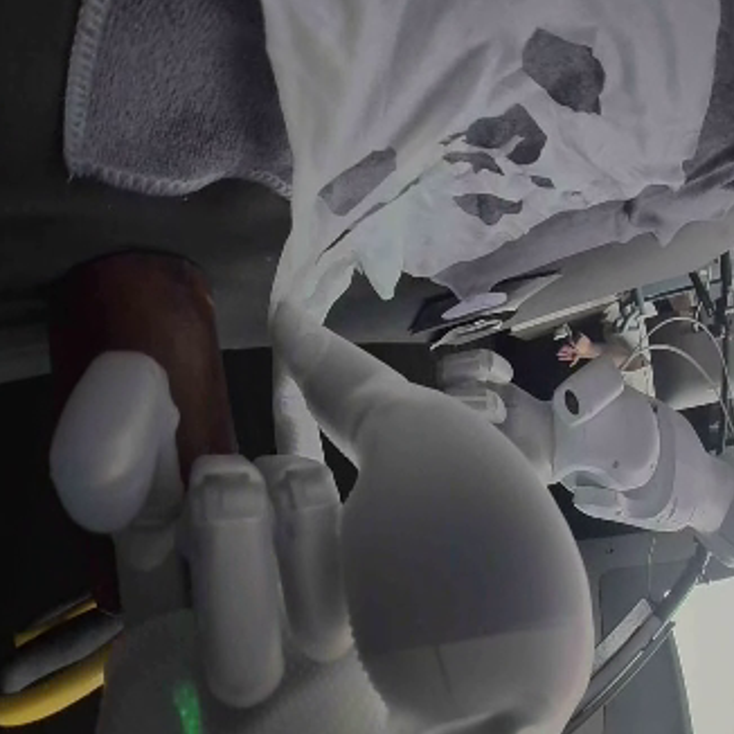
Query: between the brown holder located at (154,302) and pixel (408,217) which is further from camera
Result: Pixel (408,217).
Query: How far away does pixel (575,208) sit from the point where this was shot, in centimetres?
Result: 16.3 centimetres.
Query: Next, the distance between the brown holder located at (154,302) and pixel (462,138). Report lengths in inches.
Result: 5.0 inches.
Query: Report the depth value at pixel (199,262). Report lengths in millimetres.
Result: 130 millimetres.
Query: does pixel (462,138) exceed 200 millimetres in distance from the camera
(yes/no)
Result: No.
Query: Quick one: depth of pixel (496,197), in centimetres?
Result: 14.5 centimetres.
